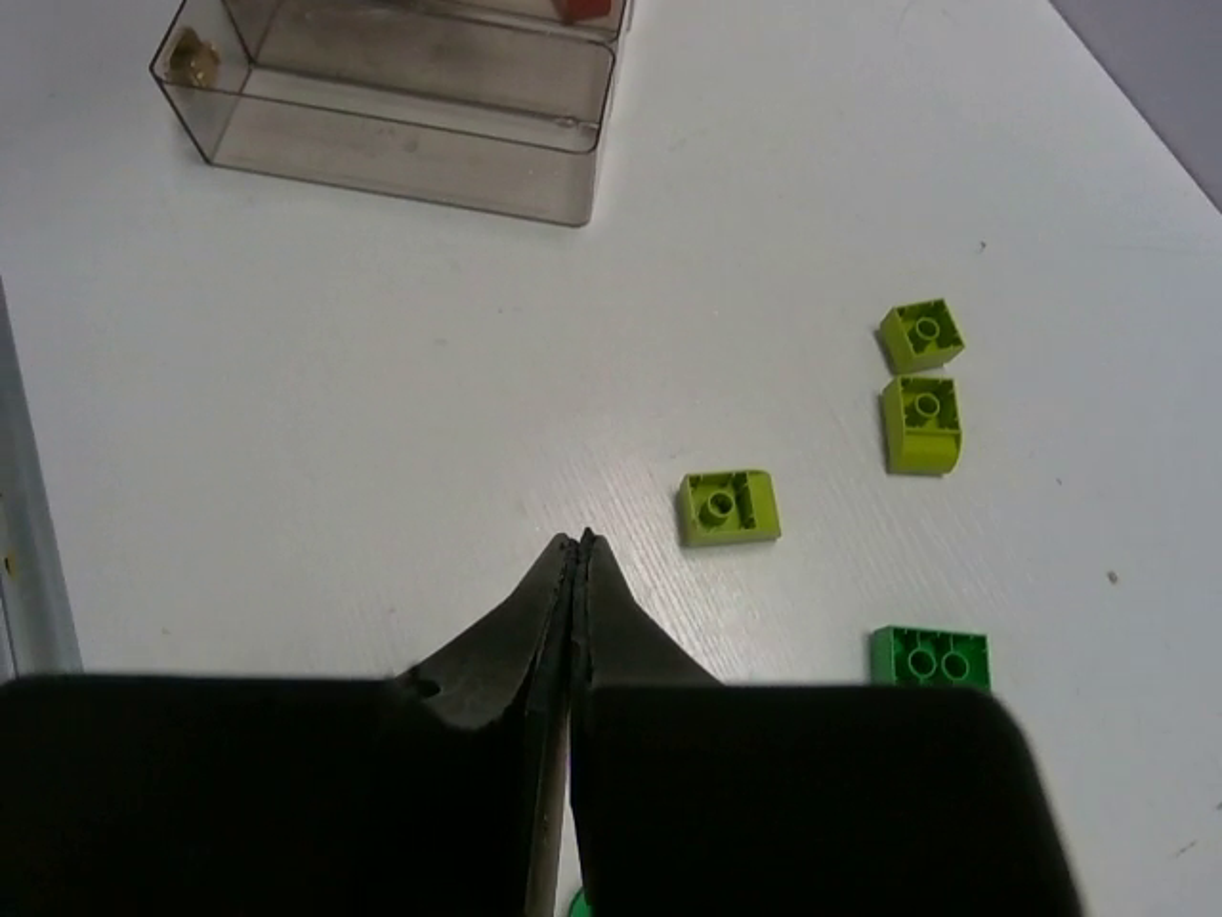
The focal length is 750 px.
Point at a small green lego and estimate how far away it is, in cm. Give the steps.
Location: (728, 507)
Endpoints: (678, 511), (773, 503)
Size in pixels = sqrt((773 - 678)^2 + (511 - 503)^2) = 95 px
True size: about 4.6 cm
Distance = focal length * true size / size in pixels = 750 * 4.6 / 95 = 36.3 cm
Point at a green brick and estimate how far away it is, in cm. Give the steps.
Location: (905, 654)
Endpoints: (872, 654), (988, 661)
Size in pixels = sqrt((988 - 872)^2 + (661 - 654)^2) = 116 px
True size: about 5.3 cm
Distance = focal length * true size / size in pixels = 750 * 5.3 / 116 = 34.3 cm
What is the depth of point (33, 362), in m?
0.382
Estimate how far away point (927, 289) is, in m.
0.440
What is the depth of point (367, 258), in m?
0.417
